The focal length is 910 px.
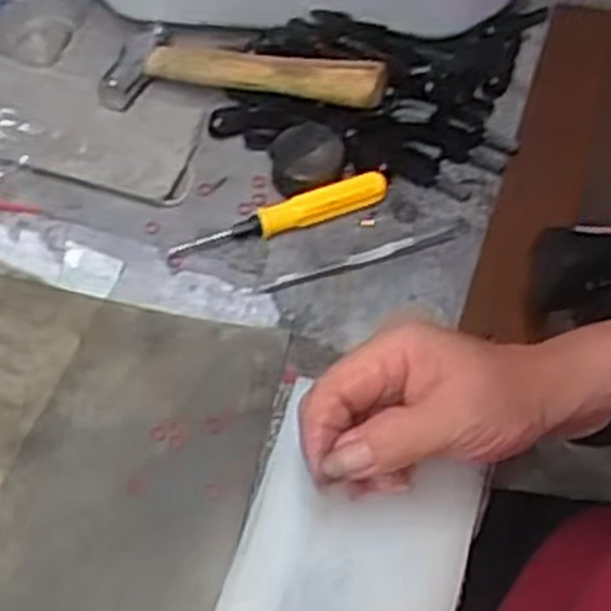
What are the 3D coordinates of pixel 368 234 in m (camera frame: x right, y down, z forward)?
(0.031, -0.036, 0.495)

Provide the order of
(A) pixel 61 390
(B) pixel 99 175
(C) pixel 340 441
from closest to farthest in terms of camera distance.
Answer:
1. (C) pixel 340 441
2. (A) pixel 61 390
3. (B) pixel 99 175

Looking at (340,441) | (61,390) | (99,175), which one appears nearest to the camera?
(340,441)

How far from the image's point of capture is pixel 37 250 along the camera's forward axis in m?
0.48

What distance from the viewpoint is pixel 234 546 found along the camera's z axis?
39.0 cm

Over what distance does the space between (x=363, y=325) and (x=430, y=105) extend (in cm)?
13.5

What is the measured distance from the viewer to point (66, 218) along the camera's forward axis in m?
0.50

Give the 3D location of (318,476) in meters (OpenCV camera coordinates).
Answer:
(0.005, 0.067, 0.353)

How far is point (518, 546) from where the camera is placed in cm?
50.1

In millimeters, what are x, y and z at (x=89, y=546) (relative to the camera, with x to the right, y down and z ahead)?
(-98, 109, 394)

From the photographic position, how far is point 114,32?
0.57 m

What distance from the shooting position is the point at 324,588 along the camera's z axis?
1.238 feet

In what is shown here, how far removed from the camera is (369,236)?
49.5 centimetres

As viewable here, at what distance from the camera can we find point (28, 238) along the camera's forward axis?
0.49 metres

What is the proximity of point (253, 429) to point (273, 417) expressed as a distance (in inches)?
0.44

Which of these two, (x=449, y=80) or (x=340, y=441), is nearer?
(x=340, y=441)

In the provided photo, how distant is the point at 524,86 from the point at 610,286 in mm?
180

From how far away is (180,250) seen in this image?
0.48 metres

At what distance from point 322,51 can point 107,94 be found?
12.4cm

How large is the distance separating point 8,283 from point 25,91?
5.46 inches

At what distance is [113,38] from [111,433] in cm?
26.5

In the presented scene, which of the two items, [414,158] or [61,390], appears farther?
[414,158]

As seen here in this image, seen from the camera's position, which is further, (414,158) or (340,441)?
(414,158)
